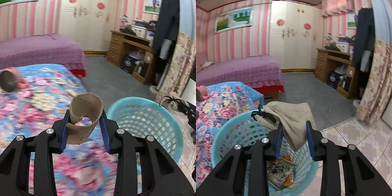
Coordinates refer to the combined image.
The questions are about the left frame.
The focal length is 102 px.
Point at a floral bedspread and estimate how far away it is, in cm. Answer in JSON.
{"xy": [35, 114], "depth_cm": 21.3}
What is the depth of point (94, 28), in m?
2.280
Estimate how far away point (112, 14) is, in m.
2.235
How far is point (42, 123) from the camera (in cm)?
19.6
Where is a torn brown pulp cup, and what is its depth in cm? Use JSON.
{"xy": [85, 114], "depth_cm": 12.2}
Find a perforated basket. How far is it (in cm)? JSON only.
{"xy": [147, 119], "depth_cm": 31.0}
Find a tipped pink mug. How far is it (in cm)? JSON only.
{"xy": [11, 82], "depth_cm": 27.8}
